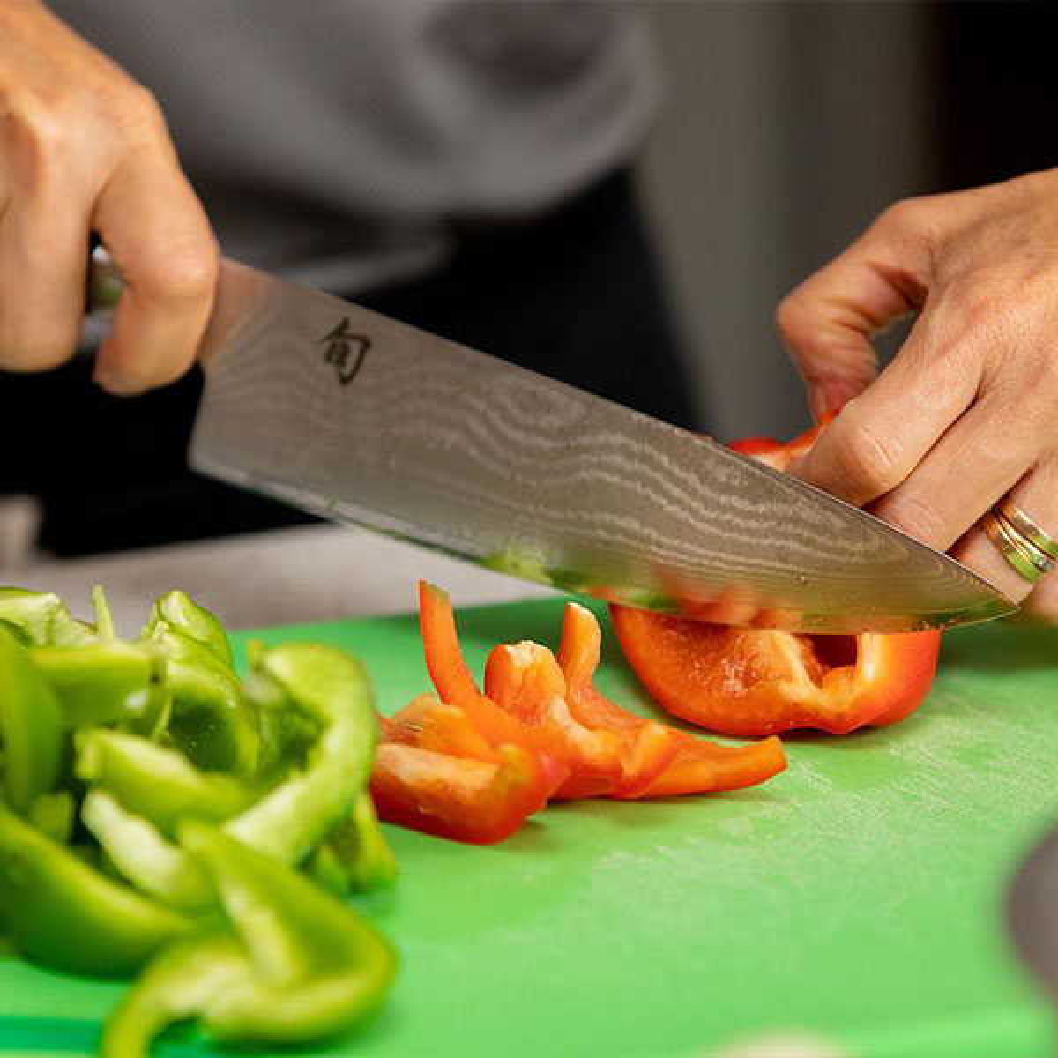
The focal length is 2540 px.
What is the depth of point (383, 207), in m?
0.837
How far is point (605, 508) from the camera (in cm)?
62.8
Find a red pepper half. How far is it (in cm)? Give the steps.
Pixel: (776, 660)
Edges: (618, 639), (931, 681)
Size in the image = √((931 − 618)² + (681 − 639)²) = 316 px
Actual size ≈ 7.5 cm
Distance = focal length × actual size / size in the image = 2540 × 7.5 / 316 = 60.3 cm
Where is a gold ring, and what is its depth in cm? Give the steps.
Pixel: (1011, 547)
Edges: (984, 515), (1037, 579)
Size in the image = √((1037 − 984)² + (579 − 515)²) = 83 px
Actual size ≈ 2.0 cm
Distance = focal length × actual size / size in the image = 2540 × 2.0 / 83 = 61.2 cm
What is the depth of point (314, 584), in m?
0.775
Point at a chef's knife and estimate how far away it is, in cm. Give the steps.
Pixel: (535, 469)
Edges: (90, 307), (1007, 610)
Size in the image = √((1007 − 90)² + (610 − 307)²) = 966 px
Actual size ≈ 24.3 cm
Distance = focal length × actual size / size in the image = 2540 × 24.3 / 966 = 63.9 cm
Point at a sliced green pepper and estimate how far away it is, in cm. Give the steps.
Pixel: (261, 960)
Edges: (113, 1013), (378, 935)
Size in the image = √((378 − 113)² + (1013 − 935)²) = 276 px
Actual size ≈ 5.1 cm
Distance = focal length × actual size / size in the image = 2540 × 5.1 / 276 = 46.9 cm
